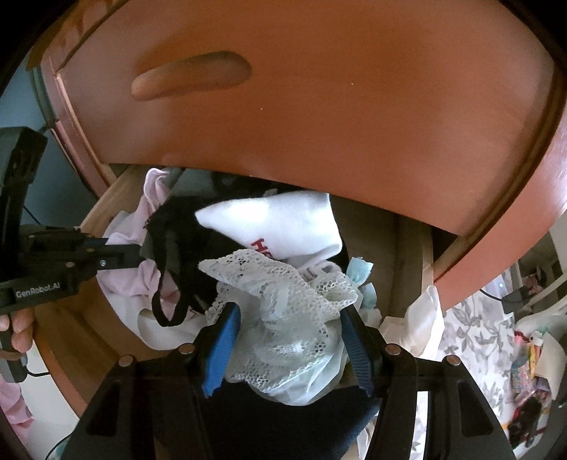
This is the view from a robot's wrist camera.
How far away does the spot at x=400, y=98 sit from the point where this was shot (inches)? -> 2.5 in.
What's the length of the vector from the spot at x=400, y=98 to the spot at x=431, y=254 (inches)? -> Roughly 4.8 in in a straight line.
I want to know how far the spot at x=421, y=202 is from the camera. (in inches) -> It's roughly 4.0 in from the lens.
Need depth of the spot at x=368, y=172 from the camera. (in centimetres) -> It's roughly 10.1 cm from the lens.
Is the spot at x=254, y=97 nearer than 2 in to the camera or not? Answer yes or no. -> No
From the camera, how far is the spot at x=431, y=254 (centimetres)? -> About 14.3 cm from the camera.
